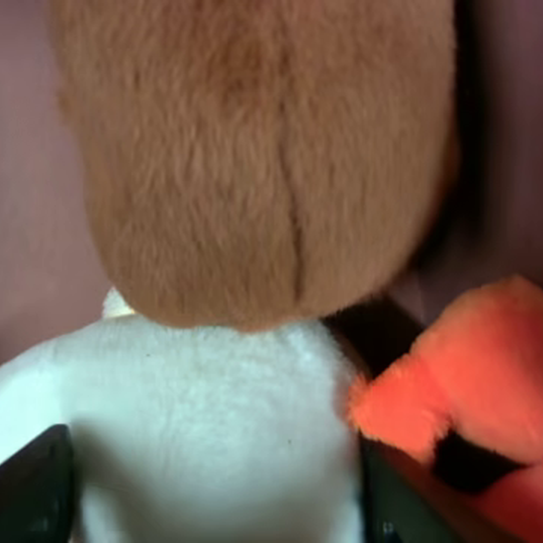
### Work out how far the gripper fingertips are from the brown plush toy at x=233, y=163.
5.7cm

